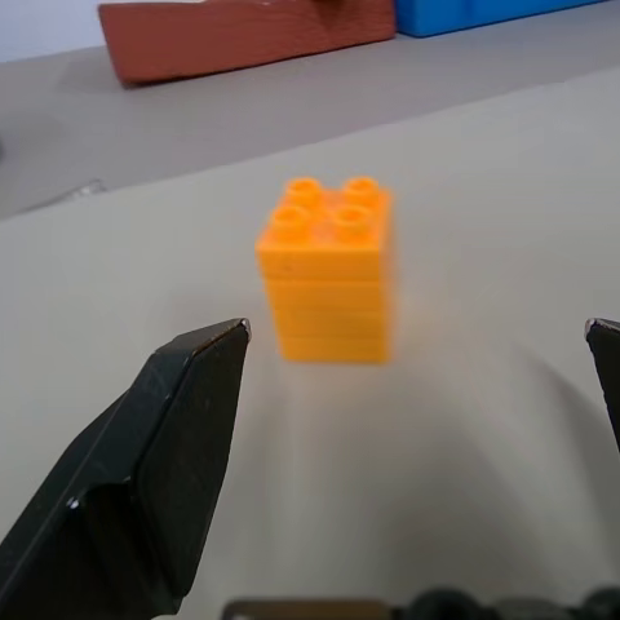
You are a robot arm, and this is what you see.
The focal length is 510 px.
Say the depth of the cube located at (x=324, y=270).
11.9 cm.
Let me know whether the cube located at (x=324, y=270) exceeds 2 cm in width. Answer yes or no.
Yes.
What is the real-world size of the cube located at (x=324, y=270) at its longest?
4.6 cm.
